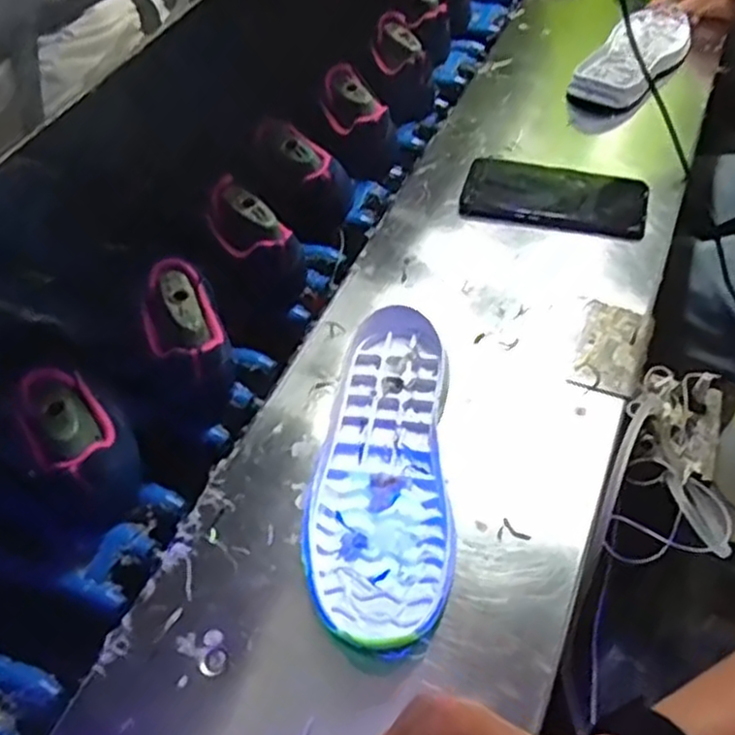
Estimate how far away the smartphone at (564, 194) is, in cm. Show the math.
Edge pixels: (463, 185), (646, 212)
Actual size across the view ≈ 16.5 cm
Size in the image = √((646 − 463)² + (212 − 185)²) = 185 px
Focal length ≈ 750 px
Depth = focal length × actual size ÷ size in the image = 750 × 16.5 ÷ 185 = 66.9 cm
